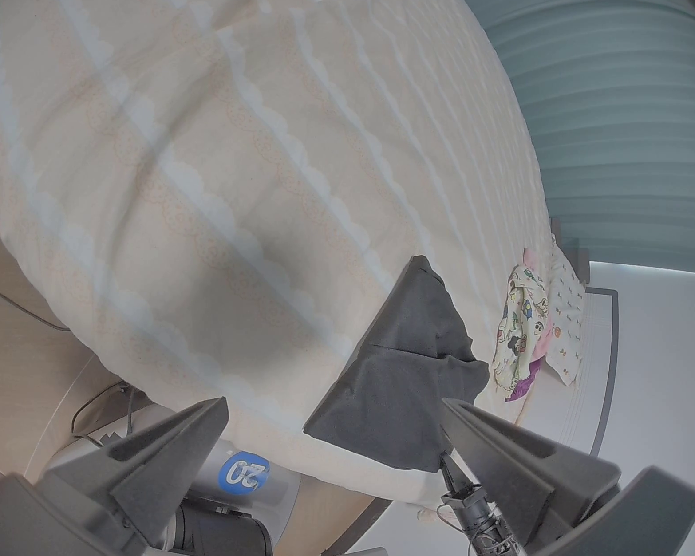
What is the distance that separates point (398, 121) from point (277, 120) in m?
0.148

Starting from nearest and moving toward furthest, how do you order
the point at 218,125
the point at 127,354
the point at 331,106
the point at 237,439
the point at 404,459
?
the point at 127,354
the point at 218,125
the point at 237,439
the point at 331,106
the point at 404,459

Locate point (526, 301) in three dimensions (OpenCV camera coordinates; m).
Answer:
(0.433, 0.050, 0.479)

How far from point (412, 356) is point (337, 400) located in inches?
3.51

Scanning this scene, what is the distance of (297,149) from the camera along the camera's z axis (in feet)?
0.520

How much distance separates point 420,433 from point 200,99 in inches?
15.48

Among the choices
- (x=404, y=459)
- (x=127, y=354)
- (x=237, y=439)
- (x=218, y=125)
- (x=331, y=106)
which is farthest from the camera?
(x=404, y=459)

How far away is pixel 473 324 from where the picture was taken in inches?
14.66

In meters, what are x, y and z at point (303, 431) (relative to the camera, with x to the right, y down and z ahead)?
(-0.036, 0.131, 0.169)

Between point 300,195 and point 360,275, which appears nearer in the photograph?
point 300,195

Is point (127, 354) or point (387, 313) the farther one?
point (387, 313)

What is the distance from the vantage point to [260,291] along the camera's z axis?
0.487 ft

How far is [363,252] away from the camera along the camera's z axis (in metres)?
0.205

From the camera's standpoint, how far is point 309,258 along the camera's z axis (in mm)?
171

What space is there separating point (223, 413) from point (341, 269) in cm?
13.6

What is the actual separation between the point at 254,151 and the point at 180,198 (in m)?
0.059

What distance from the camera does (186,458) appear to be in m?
0.053

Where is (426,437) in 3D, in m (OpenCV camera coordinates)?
(0.111, 0.213, 0.262)

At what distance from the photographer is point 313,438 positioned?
0.182m

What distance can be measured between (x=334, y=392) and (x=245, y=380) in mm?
78

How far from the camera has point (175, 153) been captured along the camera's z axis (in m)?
0.107

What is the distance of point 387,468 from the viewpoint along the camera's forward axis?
0.256m
